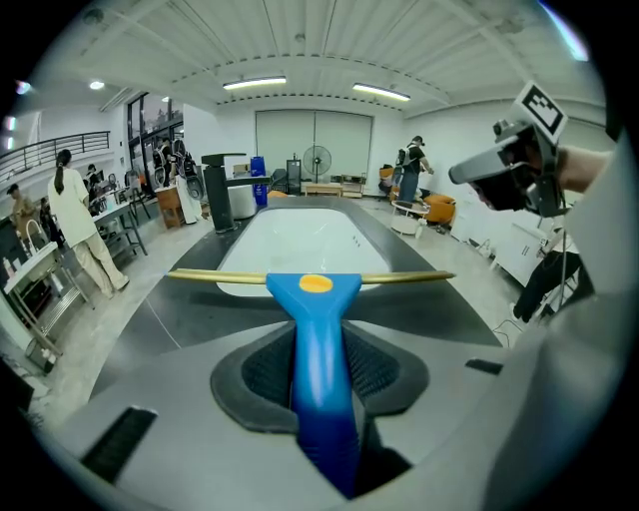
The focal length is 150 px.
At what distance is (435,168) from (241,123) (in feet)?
17.982

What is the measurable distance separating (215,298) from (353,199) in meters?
4.632

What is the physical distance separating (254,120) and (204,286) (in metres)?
5.235

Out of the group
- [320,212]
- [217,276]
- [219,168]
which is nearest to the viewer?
[217,276]

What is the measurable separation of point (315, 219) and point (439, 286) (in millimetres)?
409

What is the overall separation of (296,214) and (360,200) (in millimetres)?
4254

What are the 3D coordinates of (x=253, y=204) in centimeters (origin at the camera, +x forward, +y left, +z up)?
(43.3, 20.0, 14.4)

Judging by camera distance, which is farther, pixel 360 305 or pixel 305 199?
pixel 305 199

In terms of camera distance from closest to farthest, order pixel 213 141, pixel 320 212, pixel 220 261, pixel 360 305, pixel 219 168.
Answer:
pixel 360 305, pixel 220 261, pixel 219 168, pixel 320 212, pixel 213 141

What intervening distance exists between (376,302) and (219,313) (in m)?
0.196

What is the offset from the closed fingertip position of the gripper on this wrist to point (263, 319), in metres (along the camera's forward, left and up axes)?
(0.043, 0.069, -0.024)

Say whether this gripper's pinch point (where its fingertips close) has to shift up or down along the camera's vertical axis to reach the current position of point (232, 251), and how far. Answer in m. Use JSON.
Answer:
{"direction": "up", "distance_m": 0.053}

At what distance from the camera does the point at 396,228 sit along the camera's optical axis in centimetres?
229.4

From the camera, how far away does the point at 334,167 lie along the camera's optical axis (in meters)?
4.361

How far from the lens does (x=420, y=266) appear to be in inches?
9.70

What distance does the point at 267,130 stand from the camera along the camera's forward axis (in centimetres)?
363.2

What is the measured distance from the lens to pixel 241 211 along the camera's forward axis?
1.333 ft

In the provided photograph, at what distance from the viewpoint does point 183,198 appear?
2081 mm

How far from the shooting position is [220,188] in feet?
0.986

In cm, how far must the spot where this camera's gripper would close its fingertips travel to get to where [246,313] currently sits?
10.5

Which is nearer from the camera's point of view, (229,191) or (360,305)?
(360,305)

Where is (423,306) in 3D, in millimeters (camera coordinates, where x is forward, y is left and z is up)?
(171, -142, -76)

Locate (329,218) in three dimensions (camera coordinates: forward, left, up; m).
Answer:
(0.507, -0.041, 0.112)

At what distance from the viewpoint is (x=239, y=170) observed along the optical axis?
3.904 meters

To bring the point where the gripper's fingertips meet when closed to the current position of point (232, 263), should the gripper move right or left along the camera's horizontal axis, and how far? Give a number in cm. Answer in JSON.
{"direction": "left", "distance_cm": 16.4}

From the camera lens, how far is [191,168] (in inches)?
76.53
